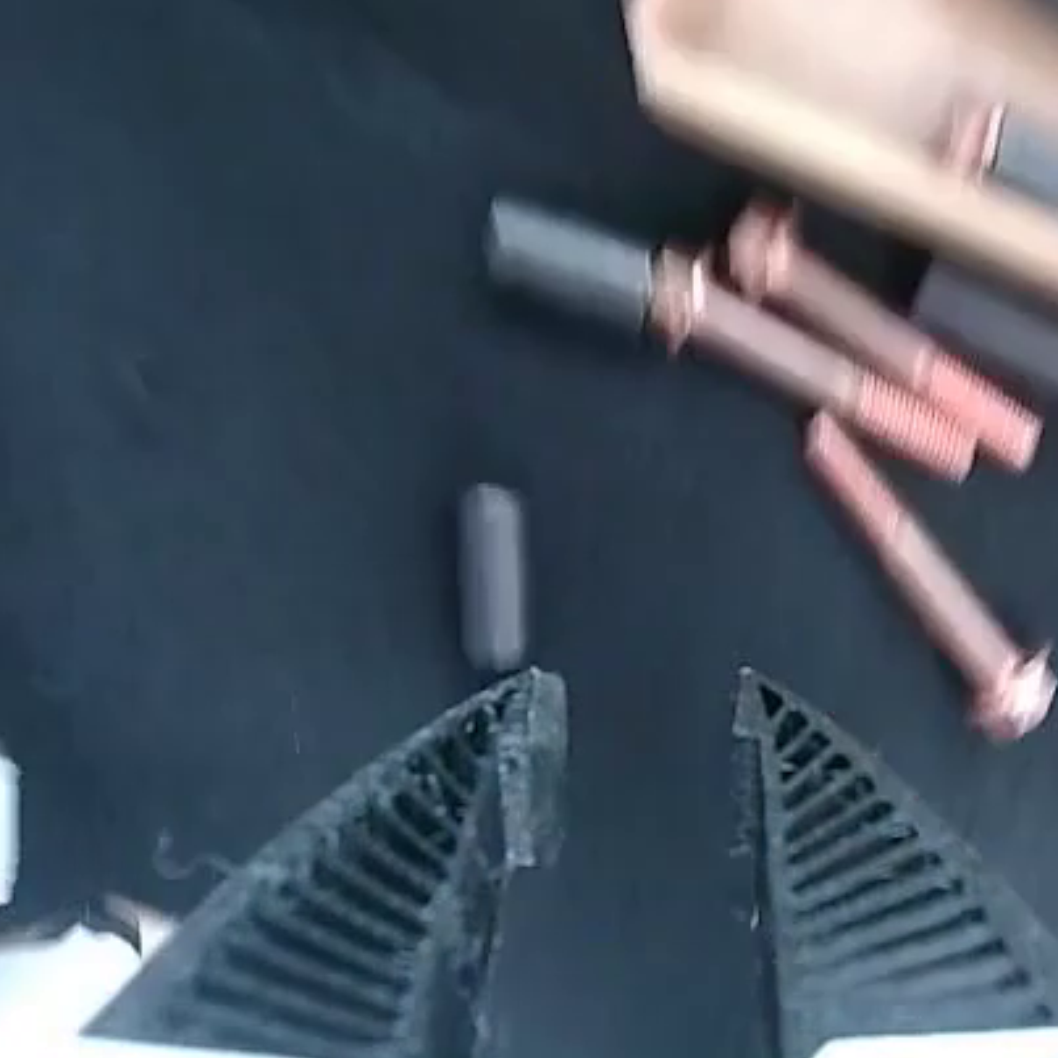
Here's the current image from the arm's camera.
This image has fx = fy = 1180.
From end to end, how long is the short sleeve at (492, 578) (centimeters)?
4.3 centimeters.
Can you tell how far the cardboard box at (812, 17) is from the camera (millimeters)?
245 millimeters.
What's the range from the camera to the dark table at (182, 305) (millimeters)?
269 millimeters.
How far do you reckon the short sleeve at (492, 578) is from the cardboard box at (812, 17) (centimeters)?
13.6 centimeters.
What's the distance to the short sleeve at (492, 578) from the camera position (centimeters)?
26.2 centimeters.
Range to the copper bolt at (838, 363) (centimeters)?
24.6 centimeters.
